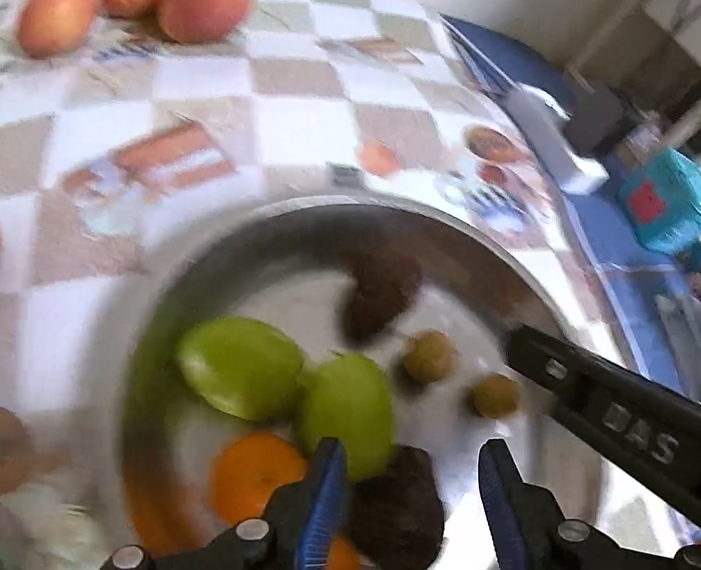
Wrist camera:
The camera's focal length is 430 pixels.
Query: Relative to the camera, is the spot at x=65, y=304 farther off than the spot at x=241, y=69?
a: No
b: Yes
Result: a
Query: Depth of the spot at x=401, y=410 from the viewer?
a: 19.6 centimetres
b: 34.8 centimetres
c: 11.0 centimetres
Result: a
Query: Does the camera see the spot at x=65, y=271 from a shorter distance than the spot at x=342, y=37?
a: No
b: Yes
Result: b
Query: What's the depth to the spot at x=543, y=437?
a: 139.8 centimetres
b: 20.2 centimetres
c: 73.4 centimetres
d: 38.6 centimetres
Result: b
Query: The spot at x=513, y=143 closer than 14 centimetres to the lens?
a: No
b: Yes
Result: a
